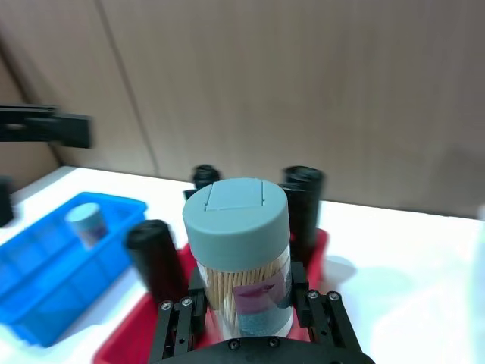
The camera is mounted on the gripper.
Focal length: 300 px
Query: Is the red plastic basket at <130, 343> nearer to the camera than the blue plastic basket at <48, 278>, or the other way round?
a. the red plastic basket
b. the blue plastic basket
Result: a
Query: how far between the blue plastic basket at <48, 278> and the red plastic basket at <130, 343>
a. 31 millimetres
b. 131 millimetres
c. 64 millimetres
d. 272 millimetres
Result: d
